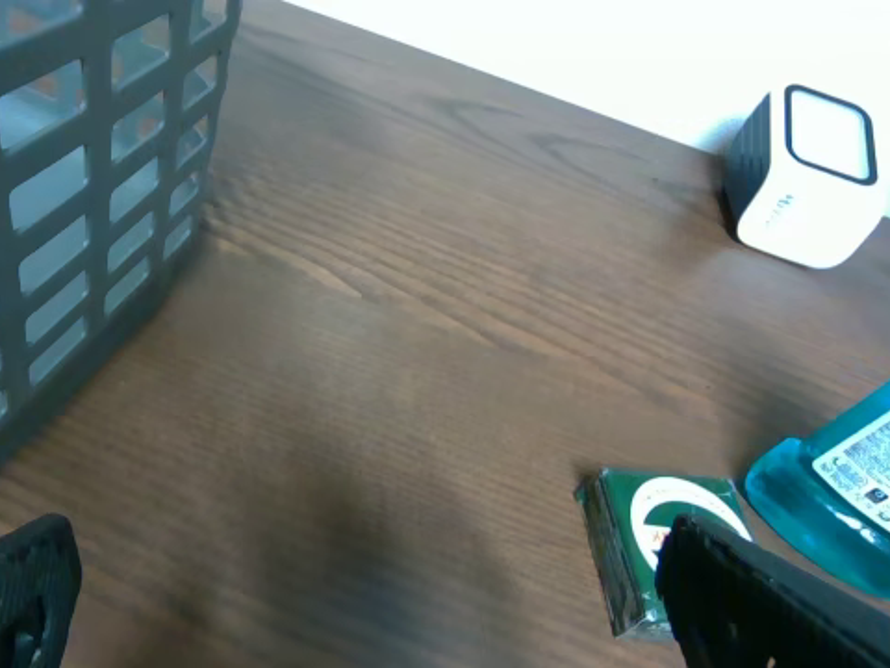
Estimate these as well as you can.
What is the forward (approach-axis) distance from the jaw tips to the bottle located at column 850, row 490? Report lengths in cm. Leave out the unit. 12.7
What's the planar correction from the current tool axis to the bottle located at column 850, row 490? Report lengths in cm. 20.5 to the right, 9.7 down
